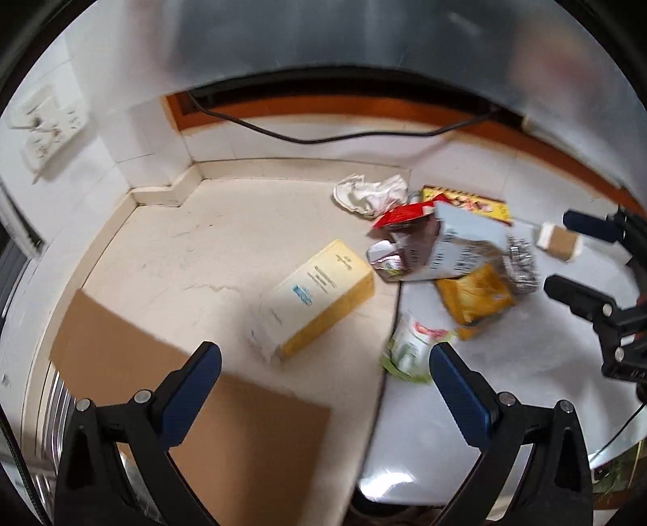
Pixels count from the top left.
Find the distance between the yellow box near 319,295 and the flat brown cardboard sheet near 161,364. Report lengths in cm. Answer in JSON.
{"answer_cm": 19.9}

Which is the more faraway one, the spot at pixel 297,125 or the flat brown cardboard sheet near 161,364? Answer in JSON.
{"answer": "spot at pixel 297,125"}

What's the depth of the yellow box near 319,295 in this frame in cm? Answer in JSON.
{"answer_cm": 22.5}

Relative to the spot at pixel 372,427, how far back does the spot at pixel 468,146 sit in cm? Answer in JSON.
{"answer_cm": 6.8}

